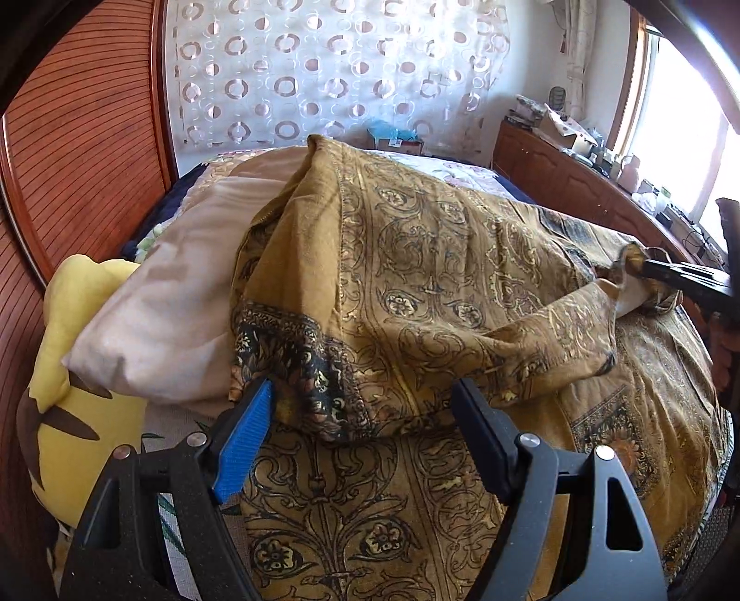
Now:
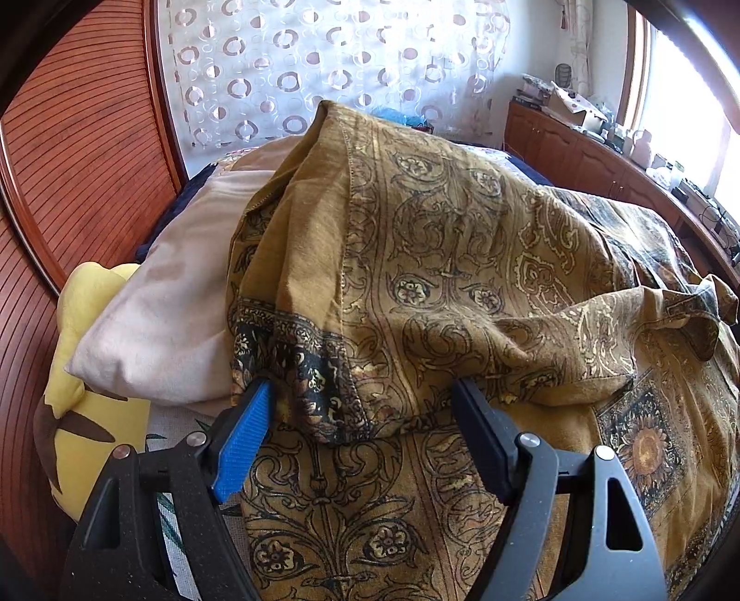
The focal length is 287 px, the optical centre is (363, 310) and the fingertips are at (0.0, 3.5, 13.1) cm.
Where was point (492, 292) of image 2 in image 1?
[474, 307]
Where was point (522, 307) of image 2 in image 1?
[501, 321]
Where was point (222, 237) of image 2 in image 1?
[225, 244]
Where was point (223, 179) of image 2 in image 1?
[224, 184]
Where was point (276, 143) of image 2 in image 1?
[275, 152]
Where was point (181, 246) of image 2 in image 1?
[184, 248]
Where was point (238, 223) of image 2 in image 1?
[243, 235]
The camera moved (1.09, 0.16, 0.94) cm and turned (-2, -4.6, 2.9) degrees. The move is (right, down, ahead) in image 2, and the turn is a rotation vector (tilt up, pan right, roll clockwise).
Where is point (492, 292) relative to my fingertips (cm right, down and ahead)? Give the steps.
Same point in image 1: (474, 307)
Lens distortion: too large to triangulate
Depth by eye ≈ 13.9 cm
Right of the camera ≈ 6.8 cm
Down from the camera ≈ -1.0 cm
From the fingertips = (right, down, depth) - fingertips = (6.8, -1.0, 13.9) - (0.0, 3.5, 13.1) = (6.8, -4.5, 0.8) cm
Between the fingers? no
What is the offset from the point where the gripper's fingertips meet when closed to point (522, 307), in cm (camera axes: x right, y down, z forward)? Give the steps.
Same point in image 1: (501, 321)
Lens distortion: too large to triangulate
Depth by eye ≈ 13.9 cm
Right of the camera ≈ 8.7 cm
Down from the camera ≈ -0.2 cm
From the fingertips = (right, down, depth) - fingertips = (8.7, -0.2, 13.9) - (0.0, 3.5, 13.1) = (8.7, -3.7, 0.8) cm
Between the fingers? no
